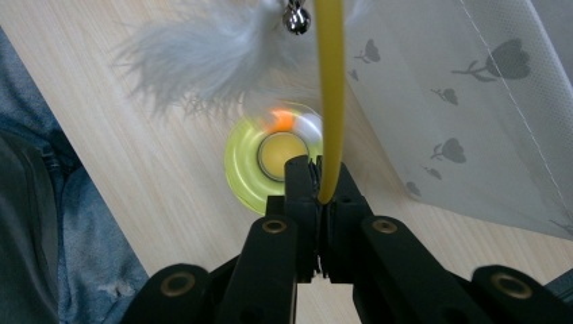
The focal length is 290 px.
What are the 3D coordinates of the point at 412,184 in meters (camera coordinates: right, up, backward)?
(0.128, -0.022, -0.293)

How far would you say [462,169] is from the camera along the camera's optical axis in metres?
0.205

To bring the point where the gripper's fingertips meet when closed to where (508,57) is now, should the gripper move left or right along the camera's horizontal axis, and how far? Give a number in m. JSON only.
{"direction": "right", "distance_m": 0.094}

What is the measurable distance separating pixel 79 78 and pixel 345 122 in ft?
0.922

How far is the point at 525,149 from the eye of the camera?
149 millimetres

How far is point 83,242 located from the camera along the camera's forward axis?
1.035 ft

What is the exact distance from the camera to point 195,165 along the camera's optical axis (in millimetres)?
307

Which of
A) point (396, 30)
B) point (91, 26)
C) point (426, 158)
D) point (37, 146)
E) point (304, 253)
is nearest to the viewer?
point (304, 253)

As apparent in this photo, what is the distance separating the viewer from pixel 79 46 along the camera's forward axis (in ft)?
0.982

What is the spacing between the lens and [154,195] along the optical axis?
0.999 feet

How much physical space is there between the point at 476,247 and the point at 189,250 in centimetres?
31.6

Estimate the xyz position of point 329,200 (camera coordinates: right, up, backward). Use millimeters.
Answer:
(13, -11, -86)

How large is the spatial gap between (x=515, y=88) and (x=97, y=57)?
35.1cm

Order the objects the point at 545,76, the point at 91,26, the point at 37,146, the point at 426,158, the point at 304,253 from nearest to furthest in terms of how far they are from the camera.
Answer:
the point at 304,253 < the point at 545,76 < the point at 426,158 < the point at 91,26 < the point at 37,146

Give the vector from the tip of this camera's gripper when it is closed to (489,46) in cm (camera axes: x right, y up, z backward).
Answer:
(8.8, 6.4, -2.6)

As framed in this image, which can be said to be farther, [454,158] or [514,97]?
[454,158]

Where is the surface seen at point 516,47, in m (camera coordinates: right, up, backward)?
(0.102, 0.051, -0.129)

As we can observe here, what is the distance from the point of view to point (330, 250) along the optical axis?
3.25 inches

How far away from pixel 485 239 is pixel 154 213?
365 mm

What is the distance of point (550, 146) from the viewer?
13.6cm

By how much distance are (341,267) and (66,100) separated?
0.337 metres

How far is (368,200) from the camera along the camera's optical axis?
31.9cm

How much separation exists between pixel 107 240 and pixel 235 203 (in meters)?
0.150

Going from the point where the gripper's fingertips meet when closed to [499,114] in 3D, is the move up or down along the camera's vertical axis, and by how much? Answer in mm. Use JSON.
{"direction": "up", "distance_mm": 34}

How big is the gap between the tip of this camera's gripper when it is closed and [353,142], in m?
0.217

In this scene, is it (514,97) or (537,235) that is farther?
(537,235)

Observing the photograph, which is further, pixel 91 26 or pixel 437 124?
pixel 91 26
